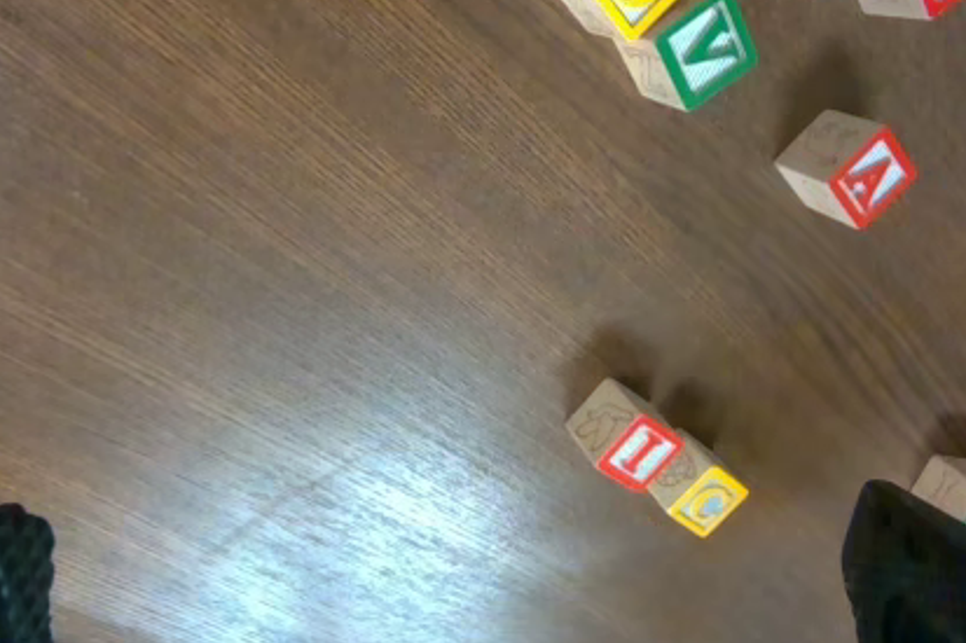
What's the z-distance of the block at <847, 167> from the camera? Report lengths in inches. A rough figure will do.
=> 11 in
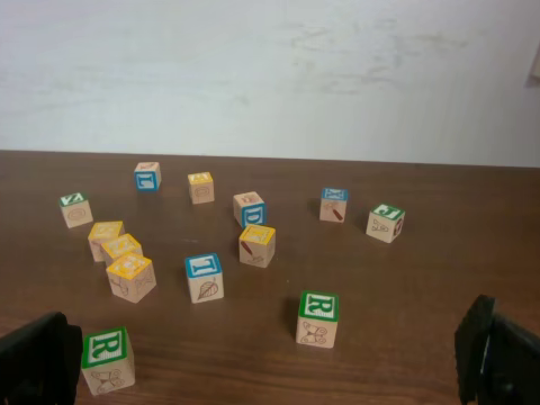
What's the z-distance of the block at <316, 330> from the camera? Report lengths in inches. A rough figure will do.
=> 11 in
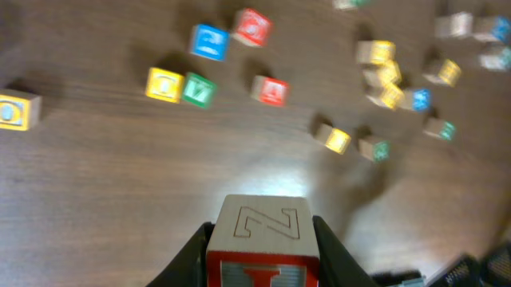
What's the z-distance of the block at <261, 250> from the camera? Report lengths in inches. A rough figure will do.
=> 3 in
